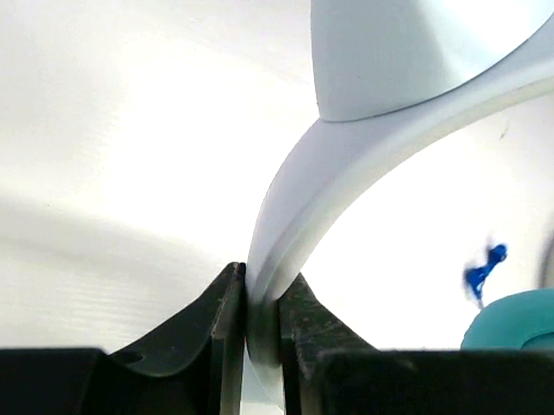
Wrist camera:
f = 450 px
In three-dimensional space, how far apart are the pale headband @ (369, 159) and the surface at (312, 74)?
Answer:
Close to 11.6 inches.
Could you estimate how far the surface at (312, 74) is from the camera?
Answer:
I'd estimate 14.4 inches.
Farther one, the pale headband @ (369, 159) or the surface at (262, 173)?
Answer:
That's the surface at (262, 173).
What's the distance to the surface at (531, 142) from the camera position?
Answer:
Its depth is about 20.1 inches.
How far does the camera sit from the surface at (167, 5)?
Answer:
Looks like 12.2 inches.
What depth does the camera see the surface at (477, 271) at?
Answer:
Estimated at 17.6 inches.
